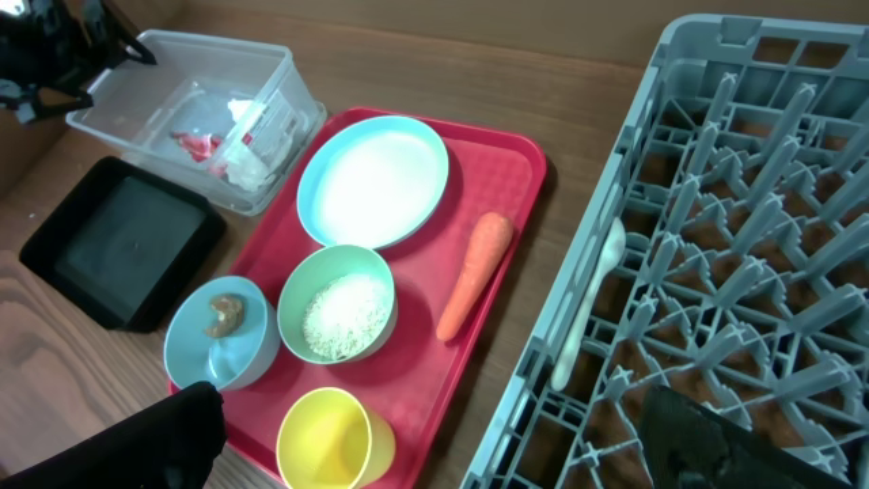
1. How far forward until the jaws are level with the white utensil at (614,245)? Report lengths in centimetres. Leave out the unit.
26.6
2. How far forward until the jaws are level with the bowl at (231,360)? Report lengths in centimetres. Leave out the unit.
29.2
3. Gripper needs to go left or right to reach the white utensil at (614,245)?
right
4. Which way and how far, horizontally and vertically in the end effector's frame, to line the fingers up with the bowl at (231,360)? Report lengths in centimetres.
left: 20.9 and down: 23.0
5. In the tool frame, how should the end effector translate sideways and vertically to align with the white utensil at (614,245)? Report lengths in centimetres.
right: 15.3 and down: 8.4
